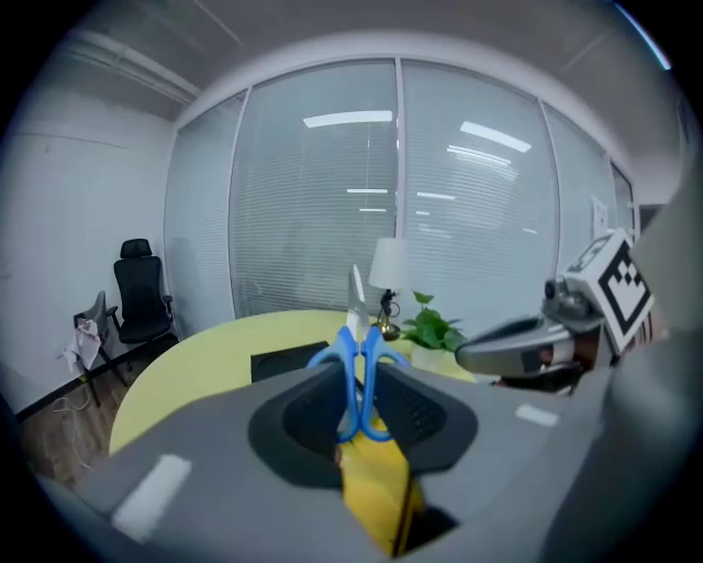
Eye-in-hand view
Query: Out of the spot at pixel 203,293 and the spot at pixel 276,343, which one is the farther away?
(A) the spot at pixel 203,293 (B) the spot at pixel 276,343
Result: (A) the spot at pixel 203,293
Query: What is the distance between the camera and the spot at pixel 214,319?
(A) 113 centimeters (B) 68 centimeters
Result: (A) 113 centimeters
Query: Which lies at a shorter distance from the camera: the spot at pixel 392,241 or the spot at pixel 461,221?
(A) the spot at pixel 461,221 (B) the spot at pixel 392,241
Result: (B) the spot at pixel 392,241
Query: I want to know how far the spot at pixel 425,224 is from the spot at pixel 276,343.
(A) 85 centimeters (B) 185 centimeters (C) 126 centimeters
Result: (A) 85 centimeters
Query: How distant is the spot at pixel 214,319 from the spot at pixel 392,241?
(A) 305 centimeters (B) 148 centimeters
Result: (B) 148 centimeters
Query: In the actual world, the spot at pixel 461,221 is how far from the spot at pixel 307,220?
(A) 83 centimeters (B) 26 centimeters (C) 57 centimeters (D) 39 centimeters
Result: (A) 83 centimeters
